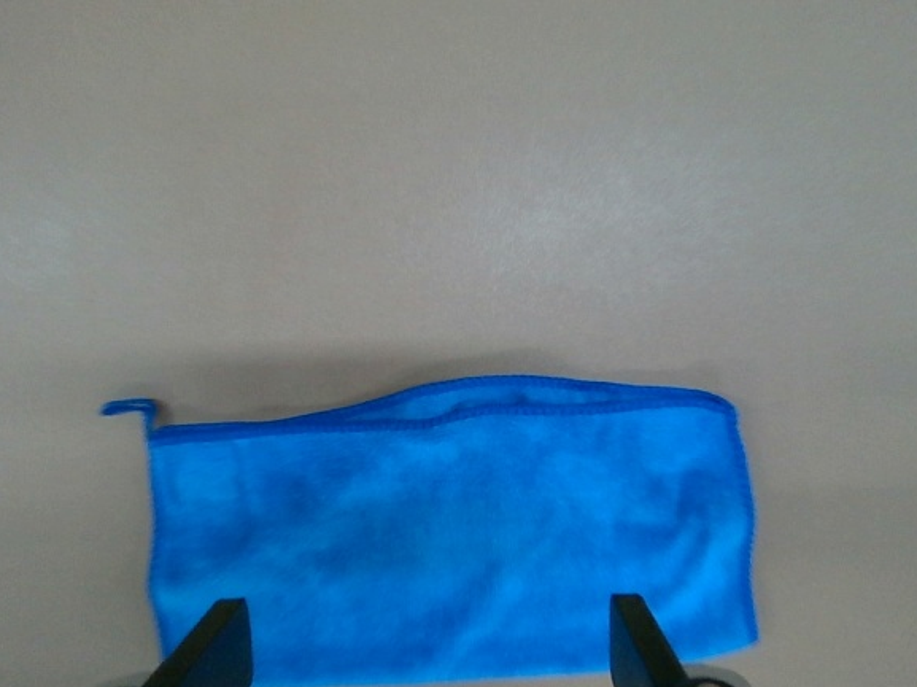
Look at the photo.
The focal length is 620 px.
(1) How far past the fingertips, in the pointing direction, is the towel at (444, 531) (millimeters)? Format: JSON
Solution: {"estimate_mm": 136}
